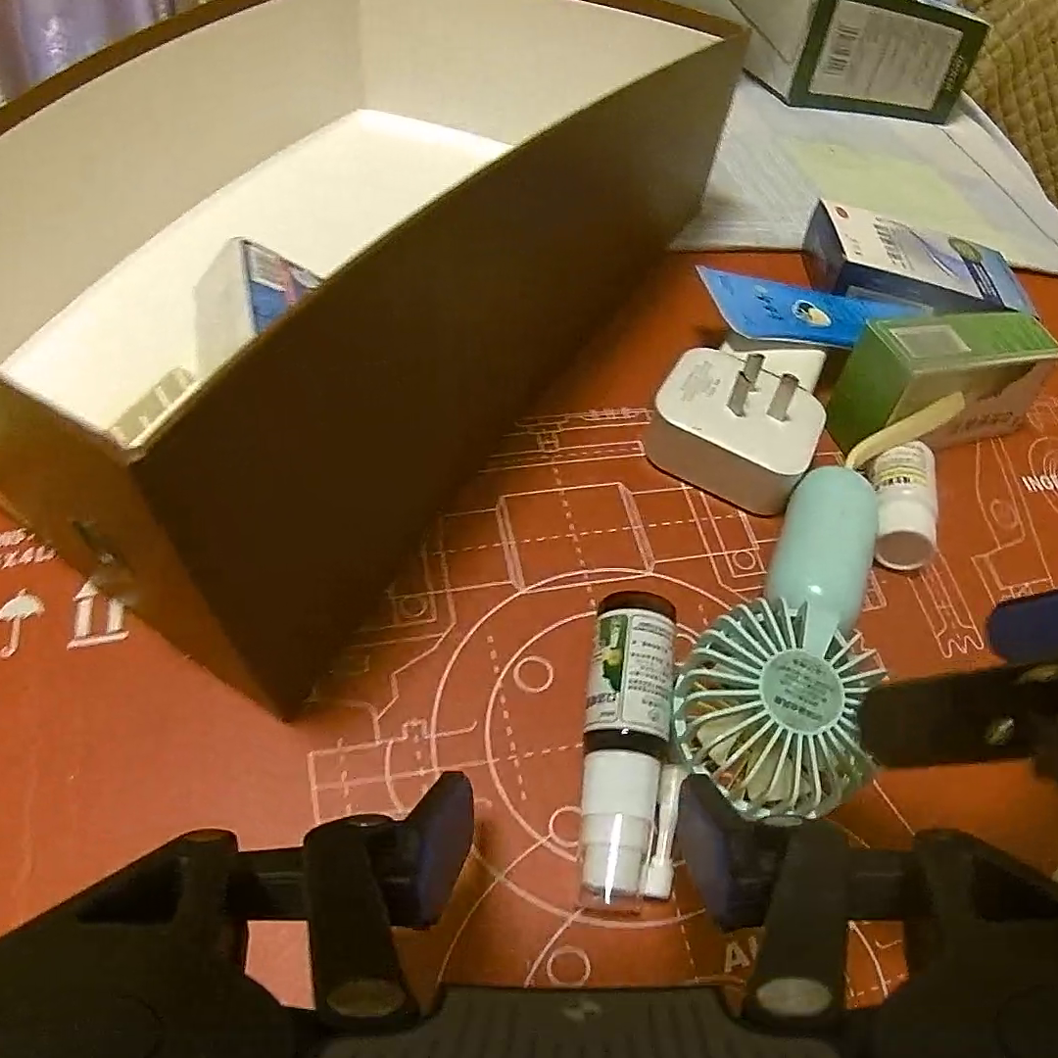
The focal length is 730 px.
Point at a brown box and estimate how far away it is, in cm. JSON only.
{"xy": [416, 163], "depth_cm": 35.1}
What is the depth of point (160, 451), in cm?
10.3
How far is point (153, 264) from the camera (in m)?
0.290
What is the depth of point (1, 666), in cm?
19.1
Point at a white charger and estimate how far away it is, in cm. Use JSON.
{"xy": [738, 428], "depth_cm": 24.4}
